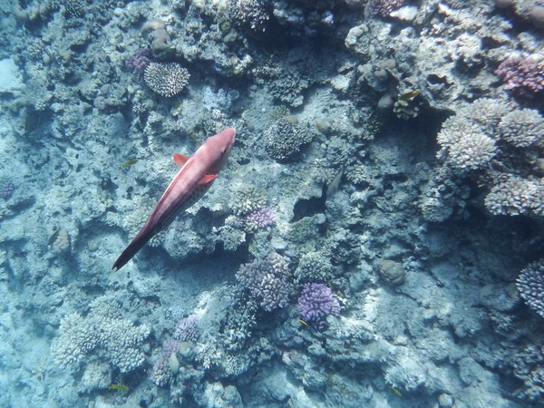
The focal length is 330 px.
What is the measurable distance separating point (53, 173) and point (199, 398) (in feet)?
23.8

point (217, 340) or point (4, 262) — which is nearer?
point (217, 340)

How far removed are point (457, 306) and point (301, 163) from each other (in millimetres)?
3282

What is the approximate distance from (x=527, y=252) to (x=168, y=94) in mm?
6277

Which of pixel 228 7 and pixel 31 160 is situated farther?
pixel 31 160

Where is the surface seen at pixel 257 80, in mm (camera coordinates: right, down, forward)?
(-294, -2360, 6221)

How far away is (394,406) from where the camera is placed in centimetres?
587

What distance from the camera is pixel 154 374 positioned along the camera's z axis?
6.54m

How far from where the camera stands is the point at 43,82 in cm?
845

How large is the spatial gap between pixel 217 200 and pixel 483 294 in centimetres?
426

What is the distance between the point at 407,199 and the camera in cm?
534

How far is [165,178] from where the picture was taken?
21.1 ft

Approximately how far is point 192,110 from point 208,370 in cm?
515

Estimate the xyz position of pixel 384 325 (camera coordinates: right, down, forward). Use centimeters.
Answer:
(183, 201, 560)

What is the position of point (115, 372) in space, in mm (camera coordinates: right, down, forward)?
(-3580, 3833, 7104)

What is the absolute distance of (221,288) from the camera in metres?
6.54

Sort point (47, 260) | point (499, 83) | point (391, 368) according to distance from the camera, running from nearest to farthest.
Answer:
point (499, 83), point (391, 368), point (47, 260)

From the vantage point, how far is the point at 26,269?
8.95 metres

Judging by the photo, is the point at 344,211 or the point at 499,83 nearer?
the point at 499,83

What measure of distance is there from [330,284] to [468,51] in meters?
3.91

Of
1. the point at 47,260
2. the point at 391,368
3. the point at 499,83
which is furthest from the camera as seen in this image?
the point at 47,260

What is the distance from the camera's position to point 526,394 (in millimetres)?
4760

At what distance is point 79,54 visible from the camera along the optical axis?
26.4 ft
